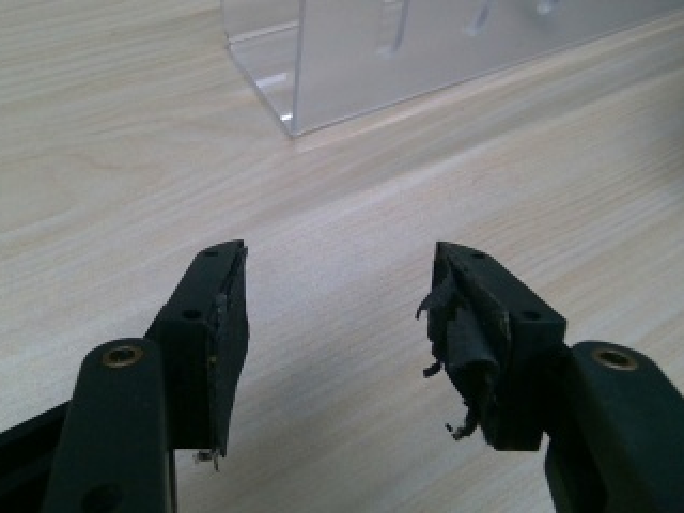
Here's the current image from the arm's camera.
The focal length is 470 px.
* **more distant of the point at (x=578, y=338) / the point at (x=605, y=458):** the point at (x=578, y=338)
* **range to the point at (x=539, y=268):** 0.162 m
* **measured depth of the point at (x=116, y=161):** 0.162 m
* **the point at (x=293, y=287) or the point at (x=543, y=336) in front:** the point at (x=543, y=336)
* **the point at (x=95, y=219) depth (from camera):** 0.147 m
